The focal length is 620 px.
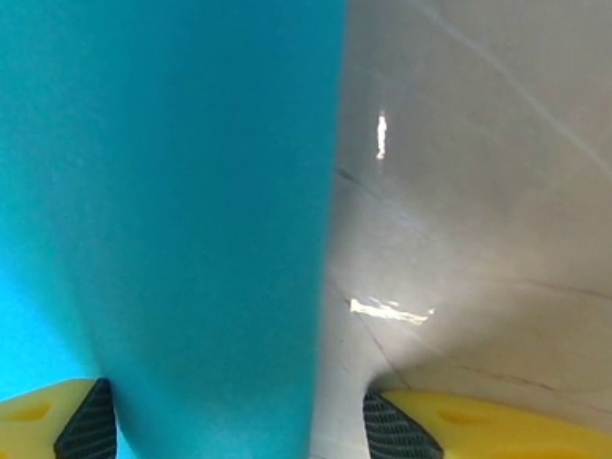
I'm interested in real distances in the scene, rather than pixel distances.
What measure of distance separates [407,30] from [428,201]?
0.02 m

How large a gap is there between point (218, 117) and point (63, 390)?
0.04 metres

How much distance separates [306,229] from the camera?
0.245ft

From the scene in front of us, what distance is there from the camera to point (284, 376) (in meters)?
0.09

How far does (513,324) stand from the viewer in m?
0.08

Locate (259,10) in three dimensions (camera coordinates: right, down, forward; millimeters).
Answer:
(-4, -21, 57)

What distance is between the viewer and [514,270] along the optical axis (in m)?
0.07

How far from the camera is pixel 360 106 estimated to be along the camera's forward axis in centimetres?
6.2

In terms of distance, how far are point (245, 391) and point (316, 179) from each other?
4.3cm

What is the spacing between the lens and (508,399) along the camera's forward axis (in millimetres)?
84

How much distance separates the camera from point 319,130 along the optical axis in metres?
0.07

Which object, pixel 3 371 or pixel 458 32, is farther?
pixel 3 371

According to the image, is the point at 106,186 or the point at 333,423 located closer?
the point at 106,186

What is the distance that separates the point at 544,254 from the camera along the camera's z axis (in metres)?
0.07

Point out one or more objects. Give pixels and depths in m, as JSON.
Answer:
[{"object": "paper", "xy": [90, 63], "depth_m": 0.066}]

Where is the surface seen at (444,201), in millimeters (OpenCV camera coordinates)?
(14, -3, 67)

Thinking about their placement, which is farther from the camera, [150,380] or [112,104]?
[150,380]

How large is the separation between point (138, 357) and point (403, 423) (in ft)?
0.14
